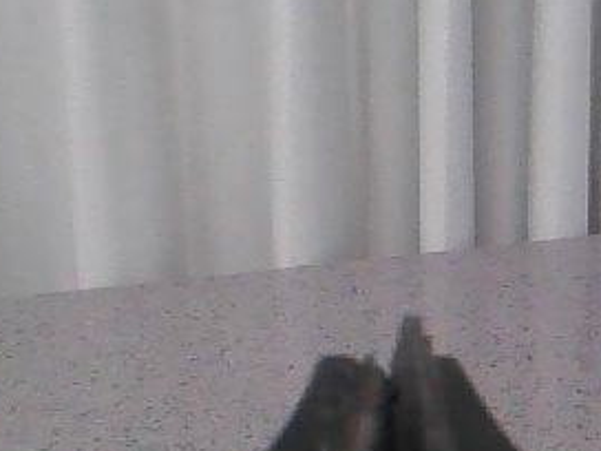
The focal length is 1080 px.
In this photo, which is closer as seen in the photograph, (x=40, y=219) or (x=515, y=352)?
(x=515, y=352)

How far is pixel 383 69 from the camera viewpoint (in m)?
0.768

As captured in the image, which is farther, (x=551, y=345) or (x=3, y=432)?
(x=551, y=345)

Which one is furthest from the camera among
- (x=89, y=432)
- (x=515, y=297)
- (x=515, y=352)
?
(x=515, y=297)

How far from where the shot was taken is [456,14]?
74.2 centimetres

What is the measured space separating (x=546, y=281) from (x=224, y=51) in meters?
0.270

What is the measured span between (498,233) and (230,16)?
0.260 meters

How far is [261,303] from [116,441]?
18.5 cm

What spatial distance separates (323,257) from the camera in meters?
0.786

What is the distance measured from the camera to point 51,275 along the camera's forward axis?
75.9cm

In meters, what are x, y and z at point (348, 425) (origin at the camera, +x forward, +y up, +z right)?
(0.102, -0.019, 0.004)

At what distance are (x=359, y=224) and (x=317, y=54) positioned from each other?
0.134 m

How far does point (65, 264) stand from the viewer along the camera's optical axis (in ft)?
2.480

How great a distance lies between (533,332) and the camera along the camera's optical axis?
0.643 metres

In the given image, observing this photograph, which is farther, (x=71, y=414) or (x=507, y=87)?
(x=507, y=87)

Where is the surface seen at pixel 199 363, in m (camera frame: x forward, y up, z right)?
(0.627, -0.078, -0.057)

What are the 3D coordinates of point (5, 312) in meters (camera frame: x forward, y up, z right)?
(0.723, -0.056, -0.189)

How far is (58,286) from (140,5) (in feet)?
0.654

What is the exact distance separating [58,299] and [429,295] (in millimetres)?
247

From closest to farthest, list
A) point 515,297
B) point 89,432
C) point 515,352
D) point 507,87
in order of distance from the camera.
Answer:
1. point 89,432
2. point 515,352
3. point 515,297
4. point 507,87

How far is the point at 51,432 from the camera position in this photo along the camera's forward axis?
56.0cm

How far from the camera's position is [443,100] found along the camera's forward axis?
0.758m

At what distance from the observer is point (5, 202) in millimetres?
747
